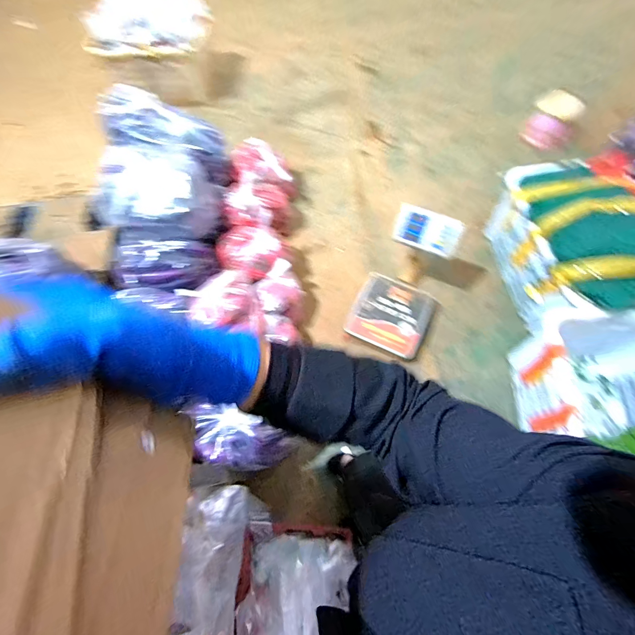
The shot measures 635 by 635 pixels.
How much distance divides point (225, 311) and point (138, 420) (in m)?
0.913

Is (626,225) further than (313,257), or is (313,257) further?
(313,257)

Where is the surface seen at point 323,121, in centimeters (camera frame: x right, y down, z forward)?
(4.2, -125.8, 202.4)

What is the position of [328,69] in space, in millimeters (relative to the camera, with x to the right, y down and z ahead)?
(71, -1548, 1962)

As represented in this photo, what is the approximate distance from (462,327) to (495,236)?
450 millimetres

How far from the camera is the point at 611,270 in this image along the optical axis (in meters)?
1.095

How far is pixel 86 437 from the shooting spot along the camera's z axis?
0.144 meters

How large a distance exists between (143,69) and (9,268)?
151.1cm

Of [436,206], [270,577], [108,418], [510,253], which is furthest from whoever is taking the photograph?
[436,206]

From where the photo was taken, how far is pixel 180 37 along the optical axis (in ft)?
5.792

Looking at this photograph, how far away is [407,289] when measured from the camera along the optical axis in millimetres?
1368

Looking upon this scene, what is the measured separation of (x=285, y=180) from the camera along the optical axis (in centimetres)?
158.7

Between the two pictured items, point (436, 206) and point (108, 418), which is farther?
point (436, 206)

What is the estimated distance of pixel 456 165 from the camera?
1.776 metres

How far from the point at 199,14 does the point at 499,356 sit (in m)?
2.367

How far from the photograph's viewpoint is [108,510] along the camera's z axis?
162 millimetres

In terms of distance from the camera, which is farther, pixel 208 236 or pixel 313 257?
pixel 313 257

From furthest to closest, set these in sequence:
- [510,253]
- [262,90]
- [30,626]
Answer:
[262,90] > [510,253] > [30,626]

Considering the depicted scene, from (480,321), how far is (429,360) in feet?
1.061

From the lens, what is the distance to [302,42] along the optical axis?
6.803 ft

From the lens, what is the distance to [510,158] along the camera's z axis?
178.0cm

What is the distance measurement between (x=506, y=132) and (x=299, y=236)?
134.1cm

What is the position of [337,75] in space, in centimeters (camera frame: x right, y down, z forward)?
(12.1, -148.4, 192.6)
